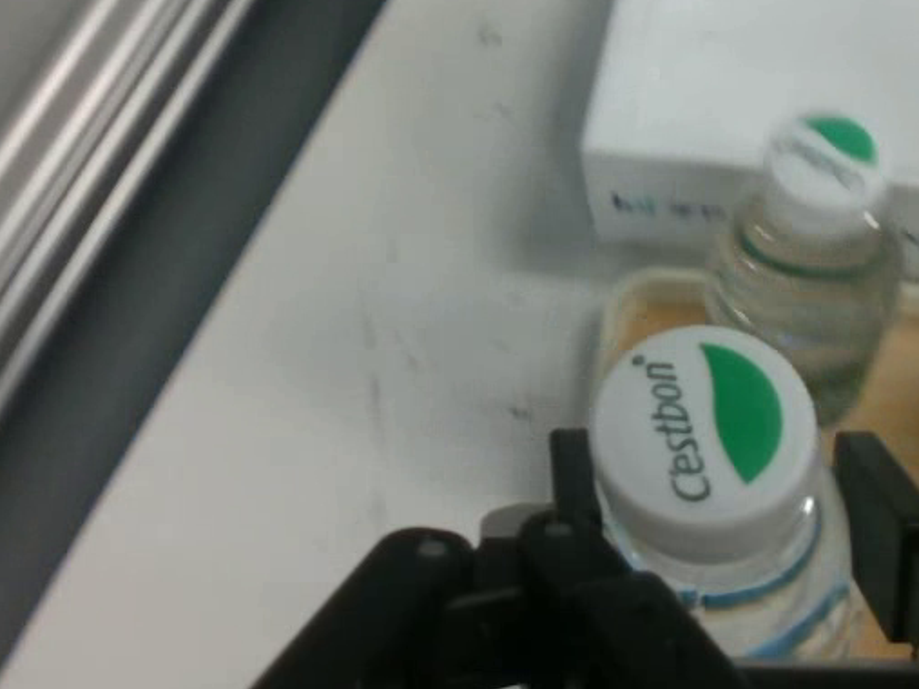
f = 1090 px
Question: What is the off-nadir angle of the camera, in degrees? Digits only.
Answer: 26

